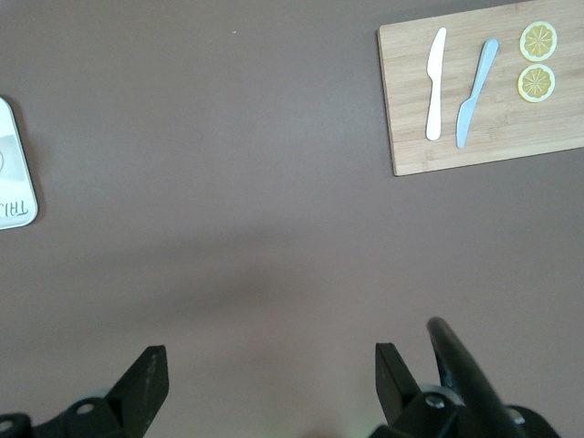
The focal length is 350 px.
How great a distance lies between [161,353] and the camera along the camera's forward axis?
0.145 meters

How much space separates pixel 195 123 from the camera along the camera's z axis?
1.914ft

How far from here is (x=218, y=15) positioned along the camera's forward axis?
0.560m

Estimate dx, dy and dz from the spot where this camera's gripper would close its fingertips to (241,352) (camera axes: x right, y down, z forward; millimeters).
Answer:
(-85, 181, 476)

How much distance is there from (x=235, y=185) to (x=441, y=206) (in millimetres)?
352

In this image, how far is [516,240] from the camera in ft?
2.010

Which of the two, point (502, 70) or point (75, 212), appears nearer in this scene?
point (502, 70)

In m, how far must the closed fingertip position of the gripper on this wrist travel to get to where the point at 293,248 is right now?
0.450

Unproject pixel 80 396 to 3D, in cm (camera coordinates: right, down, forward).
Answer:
(-39.7, 32.8, 65.1)

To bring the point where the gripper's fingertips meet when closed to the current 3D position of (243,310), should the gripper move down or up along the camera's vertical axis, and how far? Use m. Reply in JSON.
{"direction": "down", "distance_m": 0.101}

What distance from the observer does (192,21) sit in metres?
0.561

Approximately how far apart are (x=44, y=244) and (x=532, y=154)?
84.7 cm

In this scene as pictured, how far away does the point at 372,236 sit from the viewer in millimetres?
611

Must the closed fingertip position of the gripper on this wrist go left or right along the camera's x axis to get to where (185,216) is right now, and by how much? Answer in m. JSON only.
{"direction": "left", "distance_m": 0.175}

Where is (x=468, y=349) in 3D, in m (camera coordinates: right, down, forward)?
(0.314, 0.232, 0.632)

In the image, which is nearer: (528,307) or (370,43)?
(370,43)

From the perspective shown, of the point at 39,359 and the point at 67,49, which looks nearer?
the point at 67,49

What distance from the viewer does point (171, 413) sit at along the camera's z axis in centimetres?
65.6

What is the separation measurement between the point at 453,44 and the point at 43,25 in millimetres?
656

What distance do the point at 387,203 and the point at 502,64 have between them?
0.286m

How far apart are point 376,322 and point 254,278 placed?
0.233m

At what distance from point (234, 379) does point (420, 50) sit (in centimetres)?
64.9

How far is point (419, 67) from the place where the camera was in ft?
1.839

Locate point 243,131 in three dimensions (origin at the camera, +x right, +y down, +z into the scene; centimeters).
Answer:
(-8.5, -14.7, 58.5)

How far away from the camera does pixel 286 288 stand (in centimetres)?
62.3
